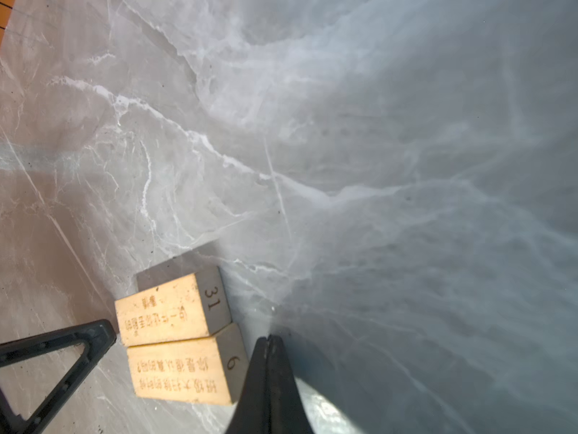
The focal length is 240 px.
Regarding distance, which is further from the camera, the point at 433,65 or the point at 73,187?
the point at 73,187

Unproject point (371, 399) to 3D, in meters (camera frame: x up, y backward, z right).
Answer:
(-0.055, -0.083, 0.026)

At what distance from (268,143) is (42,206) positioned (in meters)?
0.270

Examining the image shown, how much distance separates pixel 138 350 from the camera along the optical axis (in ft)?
0.406

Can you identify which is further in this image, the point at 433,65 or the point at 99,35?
the point at 99,35

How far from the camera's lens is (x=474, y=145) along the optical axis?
2.60 inches

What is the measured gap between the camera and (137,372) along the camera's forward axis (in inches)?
4.94

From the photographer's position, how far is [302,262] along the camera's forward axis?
9.1cm

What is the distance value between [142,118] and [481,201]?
6.20 inches

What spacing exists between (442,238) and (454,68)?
0.042 m

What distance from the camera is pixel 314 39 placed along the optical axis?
0.083 meters

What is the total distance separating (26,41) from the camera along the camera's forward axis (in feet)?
0.725

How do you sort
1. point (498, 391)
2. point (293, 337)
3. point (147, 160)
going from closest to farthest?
point (498, 391) → point (293, 337) → point (147, 160)

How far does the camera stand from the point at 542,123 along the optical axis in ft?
0.198

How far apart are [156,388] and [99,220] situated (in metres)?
0.116

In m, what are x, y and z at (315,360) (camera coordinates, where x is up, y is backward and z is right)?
(-0.049, -0.092, 0.009)

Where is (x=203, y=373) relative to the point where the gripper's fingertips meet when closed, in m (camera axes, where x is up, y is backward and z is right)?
(-0.012, -0.005, -0.027)

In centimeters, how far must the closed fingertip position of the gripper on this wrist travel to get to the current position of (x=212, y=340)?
2.2

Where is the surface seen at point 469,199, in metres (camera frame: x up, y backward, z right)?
(0.004, -0.067, 0.046)

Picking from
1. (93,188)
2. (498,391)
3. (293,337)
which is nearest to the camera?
(498,391)

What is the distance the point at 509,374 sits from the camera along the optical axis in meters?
0.066

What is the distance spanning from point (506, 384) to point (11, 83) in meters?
0.462

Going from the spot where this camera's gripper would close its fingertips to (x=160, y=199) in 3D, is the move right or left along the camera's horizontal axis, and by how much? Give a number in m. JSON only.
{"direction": "left", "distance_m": 0.063}

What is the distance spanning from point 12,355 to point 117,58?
0.558 ft

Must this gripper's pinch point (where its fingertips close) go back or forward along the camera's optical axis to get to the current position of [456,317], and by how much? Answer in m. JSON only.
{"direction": "back", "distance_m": 0.025}

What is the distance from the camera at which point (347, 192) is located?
0.082 m
